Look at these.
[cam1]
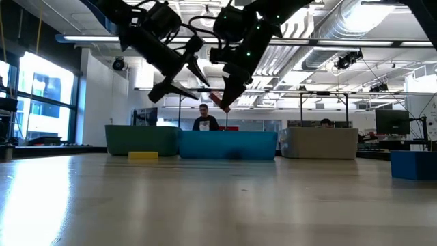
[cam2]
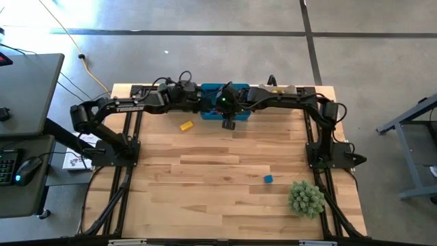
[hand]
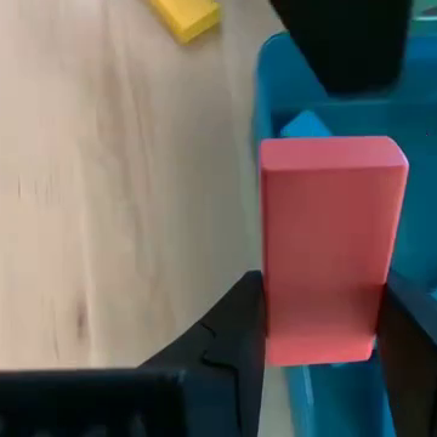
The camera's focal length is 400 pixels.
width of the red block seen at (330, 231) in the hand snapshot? about 0.028 m
